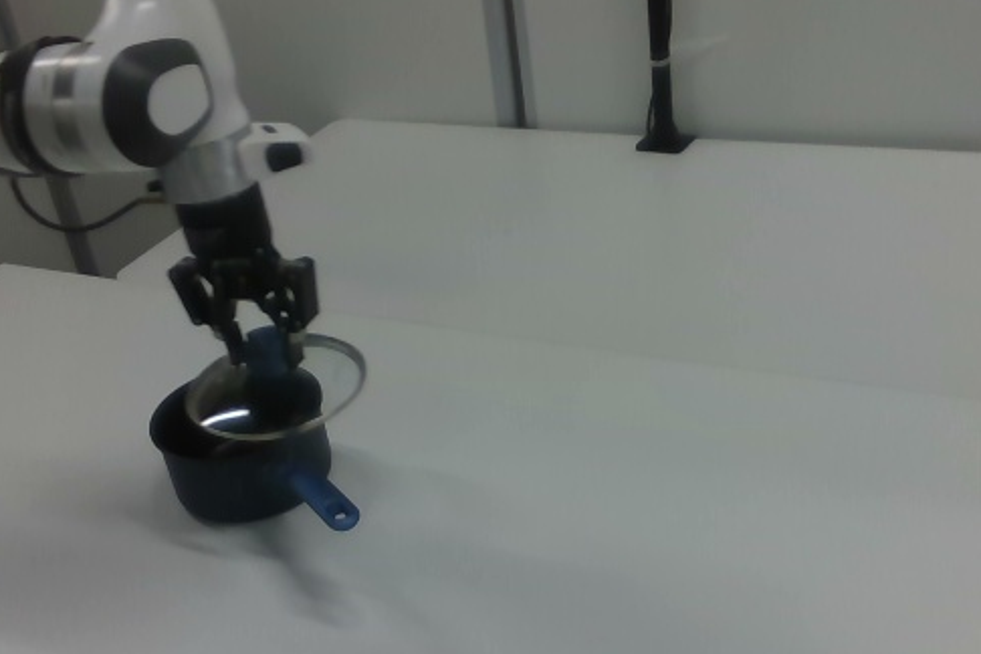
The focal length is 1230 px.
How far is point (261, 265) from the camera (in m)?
1.067
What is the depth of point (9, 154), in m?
0.932
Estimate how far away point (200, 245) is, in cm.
104.5
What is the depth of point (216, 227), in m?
1.032
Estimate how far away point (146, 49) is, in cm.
90.5
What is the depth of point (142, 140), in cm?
90.0
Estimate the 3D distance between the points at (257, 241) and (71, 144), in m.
0.191
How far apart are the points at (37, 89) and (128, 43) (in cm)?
7.5
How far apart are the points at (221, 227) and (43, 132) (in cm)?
17.1
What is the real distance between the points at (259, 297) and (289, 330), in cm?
4.0
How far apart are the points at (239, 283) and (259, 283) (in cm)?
1.7
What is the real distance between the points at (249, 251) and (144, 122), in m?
0.189
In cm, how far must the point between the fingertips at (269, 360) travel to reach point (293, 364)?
3.6
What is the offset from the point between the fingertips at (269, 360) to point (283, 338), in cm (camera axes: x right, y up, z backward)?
1.9, 1.9, 3.7
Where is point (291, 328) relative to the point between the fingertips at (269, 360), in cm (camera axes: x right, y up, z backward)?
2.7, 2.8, 4.2
